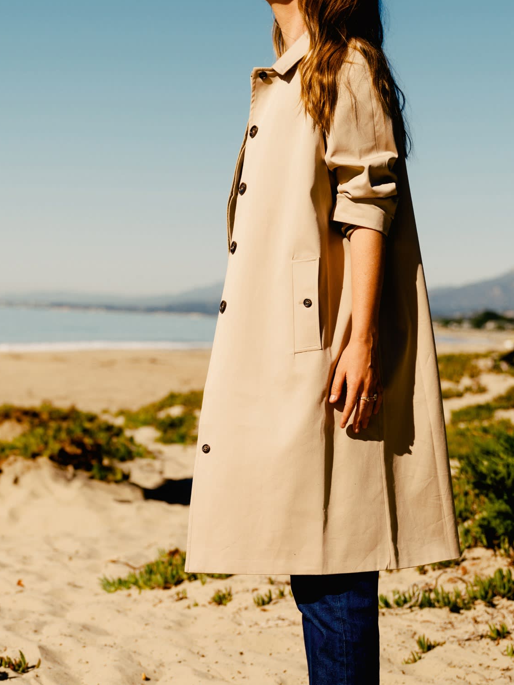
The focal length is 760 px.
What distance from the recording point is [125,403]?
46.7 ft

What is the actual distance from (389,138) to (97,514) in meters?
4.83

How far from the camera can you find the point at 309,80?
213cm

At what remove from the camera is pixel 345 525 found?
2.05 metres

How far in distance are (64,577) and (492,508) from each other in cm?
270

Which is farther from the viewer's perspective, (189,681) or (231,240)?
(189,681)

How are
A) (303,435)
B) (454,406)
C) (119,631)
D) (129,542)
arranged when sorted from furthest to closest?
1. (454,406)
2. (129,542)
3. (119,631)
4. (303,435)

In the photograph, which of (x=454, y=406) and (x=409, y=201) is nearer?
(x=409, y=201)

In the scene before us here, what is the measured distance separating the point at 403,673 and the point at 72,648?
1.53 metres

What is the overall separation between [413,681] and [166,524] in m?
3.23

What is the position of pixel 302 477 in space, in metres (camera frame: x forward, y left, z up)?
(2.02, -0.12, -0.36)

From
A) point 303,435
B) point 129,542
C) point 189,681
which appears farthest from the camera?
point 129,542

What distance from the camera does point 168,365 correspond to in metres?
22.7

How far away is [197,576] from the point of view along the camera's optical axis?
4.72m

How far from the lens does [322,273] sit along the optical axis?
2.11 metres

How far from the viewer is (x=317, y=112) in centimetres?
210

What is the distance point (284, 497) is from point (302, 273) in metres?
0.60

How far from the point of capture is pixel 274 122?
220cm

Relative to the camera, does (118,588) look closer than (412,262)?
No

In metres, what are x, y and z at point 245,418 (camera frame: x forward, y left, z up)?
(2.08, 0.03, -0.21)

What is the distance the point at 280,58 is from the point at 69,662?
275 cm

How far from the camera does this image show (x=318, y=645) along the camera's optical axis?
214 cm

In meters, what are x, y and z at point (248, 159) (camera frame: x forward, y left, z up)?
(2.25, 0.02, 0.54)
